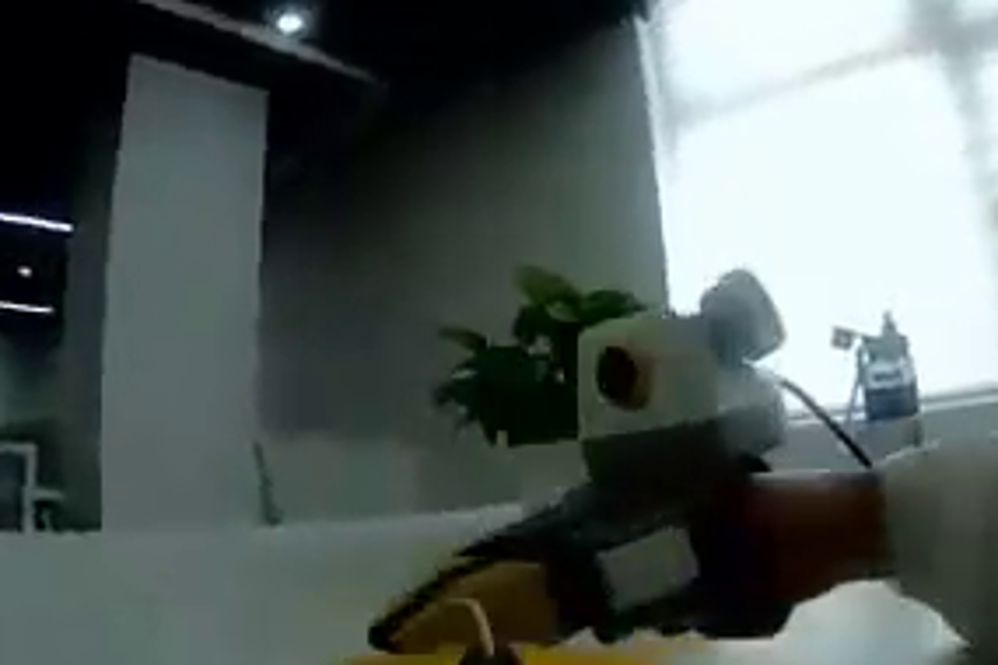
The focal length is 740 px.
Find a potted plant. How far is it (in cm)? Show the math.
Position in the image: (513, 386)
Endpoints: (493, 444), (560, 278)
Apparent size = √((560 - 493)² + (444 - 278)²) = 179 px
Physical size ≈ 23.0 cm
Depth = focal length · physical size / apparent size = 740 · 23.0 / 179 = 95.1 cm
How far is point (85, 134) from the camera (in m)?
2.91
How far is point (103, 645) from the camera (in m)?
0.37
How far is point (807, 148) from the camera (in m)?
2.12
